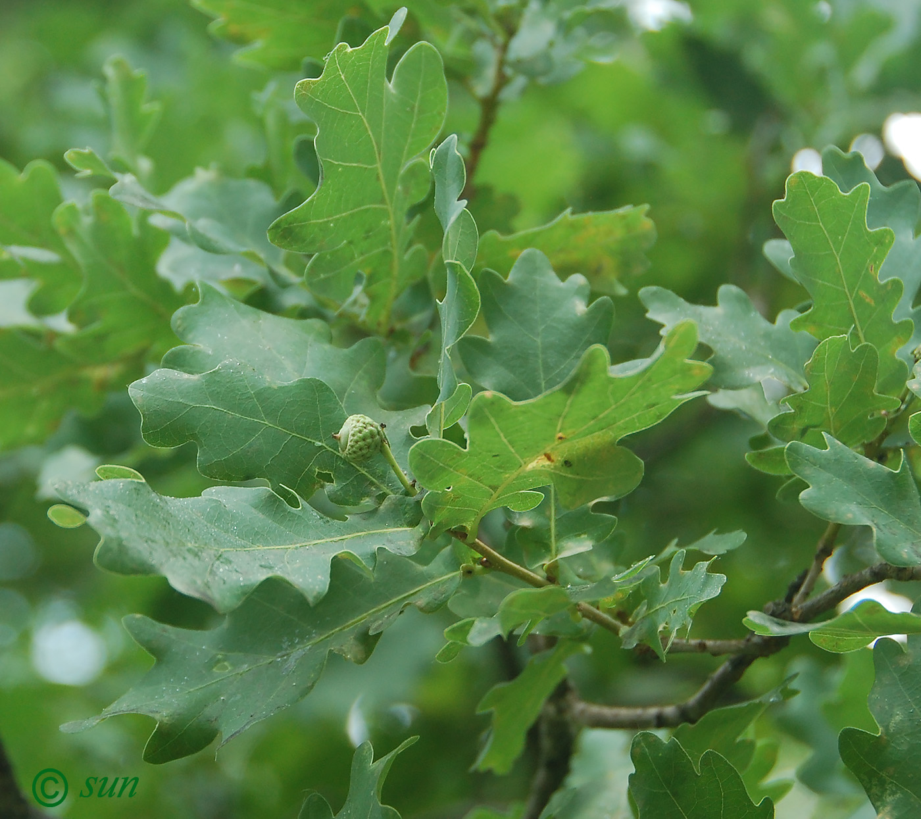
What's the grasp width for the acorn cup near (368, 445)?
0.012 meters
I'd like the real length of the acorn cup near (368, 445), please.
0.023 meters
